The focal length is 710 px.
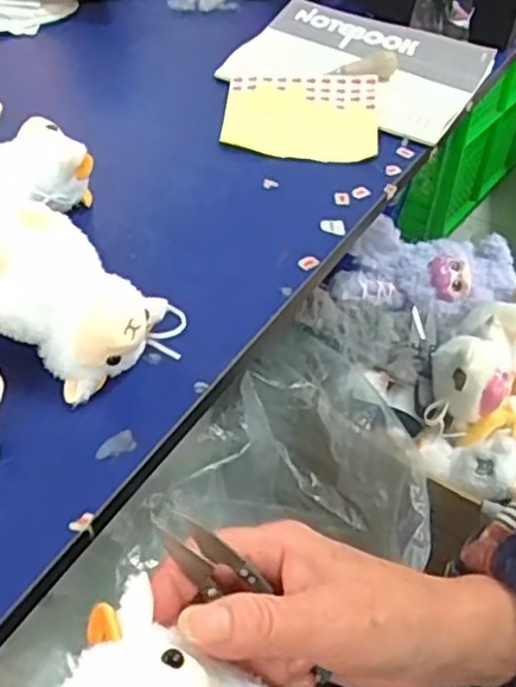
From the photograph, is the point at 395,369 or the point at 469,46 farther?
the point at 395,369

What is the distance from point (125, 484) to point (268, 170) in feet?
0.874

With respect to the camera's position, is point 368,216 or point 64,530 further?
point 368,216

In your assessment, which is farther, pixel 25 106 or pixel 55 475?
pixel 25 106

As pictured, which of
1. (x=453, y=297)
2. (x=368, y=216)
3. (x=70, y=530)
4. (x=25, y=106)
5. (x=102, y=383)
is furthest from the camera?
(x=453, y=297)

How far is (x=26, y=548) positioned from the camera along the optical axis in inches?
12.57

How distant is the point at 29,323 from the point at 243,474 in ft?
1.478

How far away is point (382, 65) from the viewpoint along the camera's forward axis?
22.55 inches

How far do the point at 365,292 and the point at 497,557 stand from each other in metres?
0.513

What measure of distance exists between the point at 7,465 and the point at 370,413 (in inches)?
16.39

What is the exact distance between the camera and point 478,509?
0.681 meters

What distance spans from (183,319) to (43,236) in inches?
3.67

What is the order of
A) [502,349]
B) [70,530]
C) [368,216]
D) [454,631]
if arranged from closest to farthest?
[454,631] → [70,530] → [368,216] → [502,349]

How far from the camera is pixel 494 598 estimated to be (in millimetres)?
302

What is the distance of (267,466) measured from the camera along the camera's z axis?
0.767m

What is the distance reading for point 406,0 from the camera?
2.172 feet

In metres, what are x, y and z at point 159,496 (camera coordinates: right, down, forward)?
(-0.090, 0.138, 0.655)

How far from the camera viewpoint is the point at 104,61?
635mm

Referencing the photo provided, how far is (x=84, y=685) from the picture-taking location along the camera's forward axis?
24.8cm

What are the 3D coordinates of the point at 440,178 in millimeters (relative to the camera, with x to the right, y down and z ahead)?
(292, -265, 1131)

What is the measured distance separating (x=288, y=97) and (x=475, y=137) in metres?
0.629

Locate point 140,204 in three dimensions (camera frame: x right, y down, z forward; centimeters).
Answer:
(-8.3, -9.8, 49.3)

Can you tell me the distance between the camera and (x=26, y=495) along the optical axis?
0.336 meters
